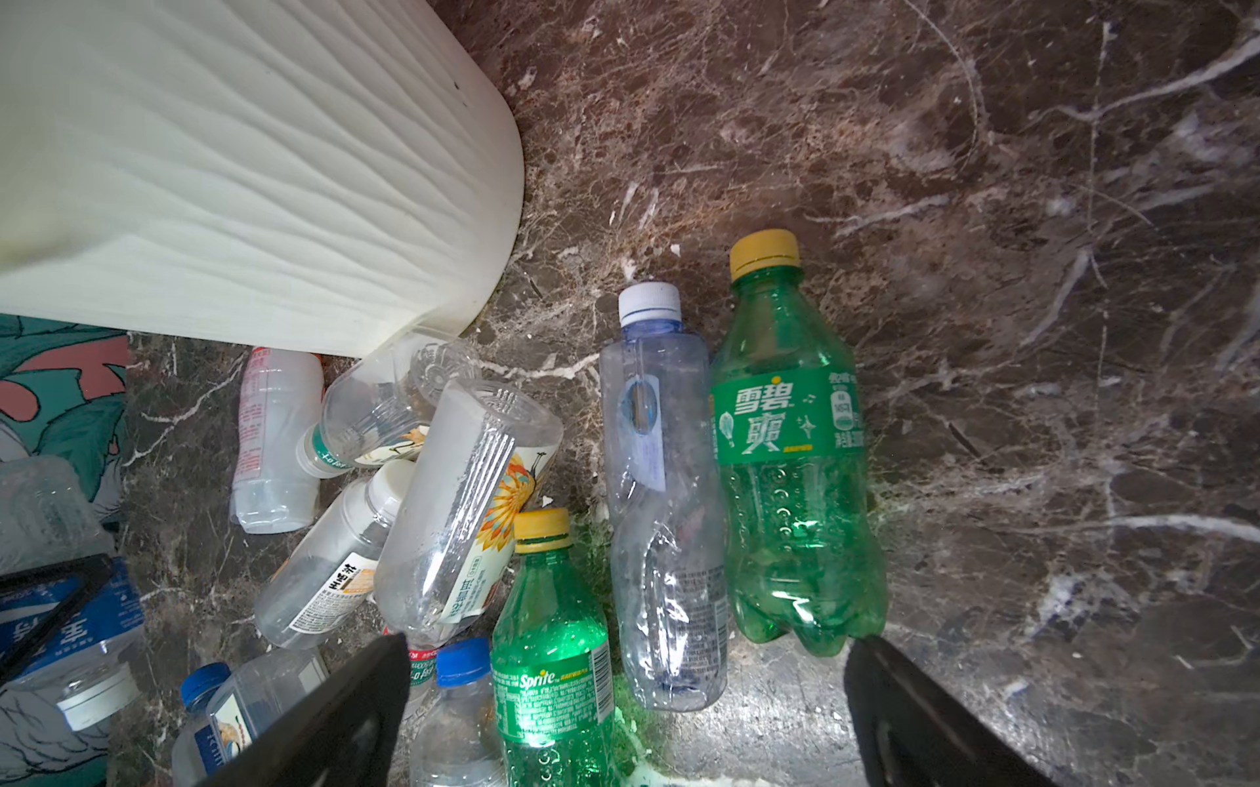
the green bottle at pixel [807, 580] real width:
5.7 cm
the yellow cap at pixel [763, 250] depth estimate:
19.3 cm
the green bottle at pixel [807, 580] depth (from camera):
16.4 cm
